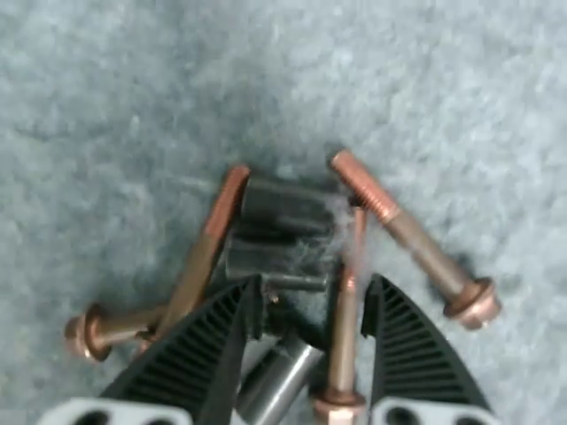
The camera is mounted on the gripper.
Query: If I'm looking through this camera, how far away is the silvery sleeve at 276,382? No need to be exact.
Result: 129 mm
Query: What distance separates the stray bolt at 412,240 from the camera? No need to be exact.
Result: 134 mm
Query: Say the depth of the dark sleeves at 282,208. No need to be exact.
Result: 130 mm
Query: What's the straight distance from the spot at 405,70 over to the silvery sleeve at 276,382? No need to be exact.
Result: 115 mm
